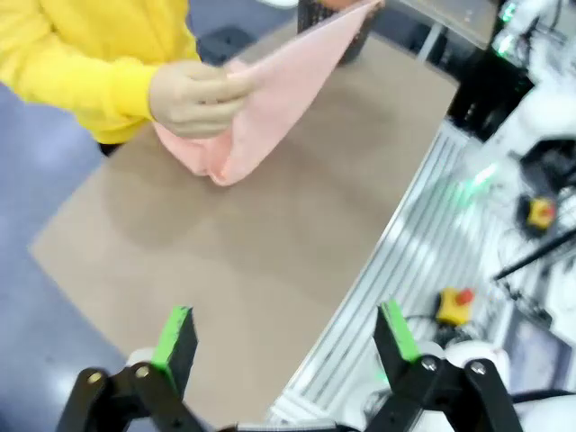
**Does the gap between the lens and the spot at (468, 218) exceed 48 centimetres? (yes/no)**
yes

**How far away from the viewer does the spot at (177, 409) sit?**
8.0 centimetres

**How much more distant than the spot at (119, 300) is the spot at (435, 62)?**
125.7 centimetres

